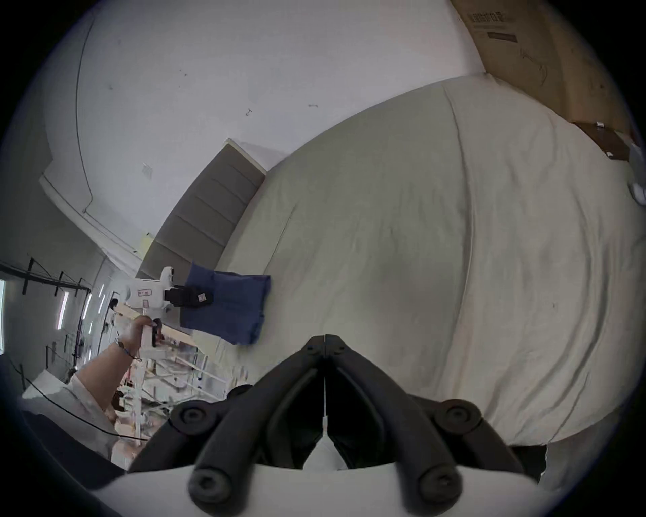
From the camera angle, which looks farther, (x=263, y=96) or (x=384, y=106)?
(x=263, y=96)

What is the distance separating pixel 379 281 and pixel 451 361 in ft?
0.53

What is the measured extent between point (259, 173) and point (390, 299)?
127.7 cm

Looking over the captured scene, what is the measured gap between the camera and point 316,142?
905mm

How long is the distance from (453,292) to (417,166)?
0.949 feet

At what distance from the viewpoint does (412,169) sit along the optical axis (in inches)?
14.23

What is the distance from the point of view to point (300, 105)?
824 mm

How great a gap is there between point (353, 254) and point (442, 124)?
45.1 cm

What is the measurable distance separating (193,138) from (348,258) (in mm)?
1536

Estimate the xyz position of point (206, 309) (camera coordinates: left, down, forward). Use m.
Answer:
(0.300, 0.130, 0.423)

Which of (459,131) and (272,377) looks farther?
(459,131)

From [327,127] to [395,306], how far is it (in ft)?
3.47

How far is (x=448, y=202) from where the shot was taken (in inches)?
10.68

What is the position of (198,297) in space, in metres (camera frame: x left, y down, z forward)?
(0.312, 0.096, 0.408)

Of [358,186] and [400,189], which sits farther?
[358,186]

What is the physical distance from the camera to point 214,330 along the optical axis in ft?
1.36

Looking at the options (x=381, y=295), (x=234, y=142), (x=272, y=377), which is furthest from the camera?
(x=234, y=142)

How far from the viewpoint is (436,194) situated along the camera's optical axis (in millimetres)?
295

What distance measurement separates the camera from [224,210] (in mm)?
979

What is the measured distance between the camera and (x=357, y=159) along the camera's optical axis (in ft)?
1.73

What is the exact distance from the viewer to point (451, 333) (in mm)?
187

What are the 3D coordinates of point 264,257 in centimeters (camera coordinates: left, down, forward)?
(17.7, -0.2, 56.6)

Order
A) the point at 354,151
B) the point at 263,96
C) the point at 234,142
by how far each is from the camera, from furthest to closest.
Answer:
the point at 234,142, the point at 263,96, the point at 354,151
